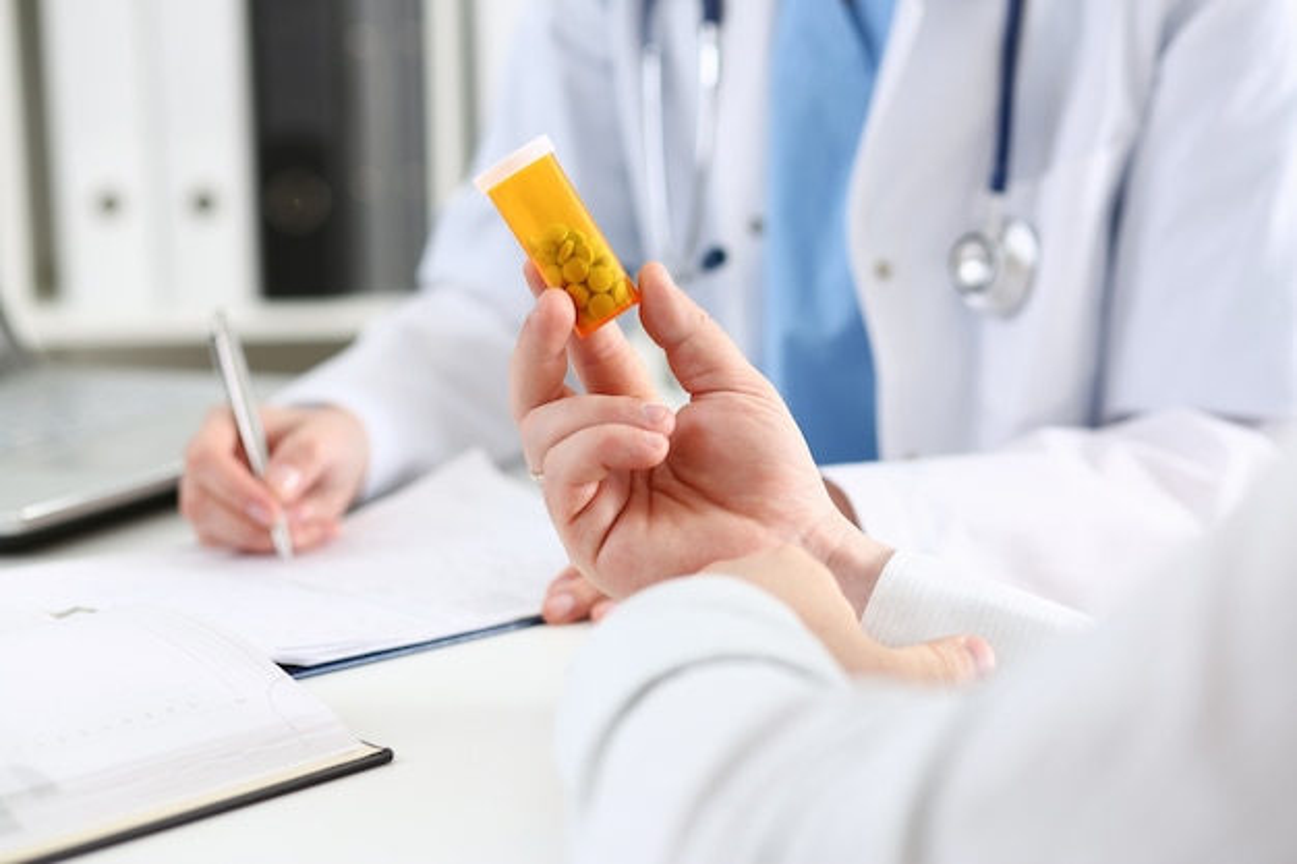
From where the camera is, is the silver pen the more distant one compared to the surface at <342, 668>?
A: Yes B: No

A: Yes

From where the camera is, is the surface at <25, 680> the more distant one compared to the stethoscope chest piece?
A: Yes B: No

B: No

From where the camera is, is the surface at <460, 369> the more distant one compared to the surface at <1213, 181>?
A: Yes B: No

A: Yes

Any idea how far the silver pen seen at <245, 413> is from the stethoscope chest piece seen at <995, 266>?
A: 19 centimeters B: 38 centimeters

B: 38 centimeters

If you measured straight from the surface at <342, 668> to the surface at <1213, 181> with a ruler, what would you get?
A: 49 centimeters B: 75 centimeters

A: 49 centimeters

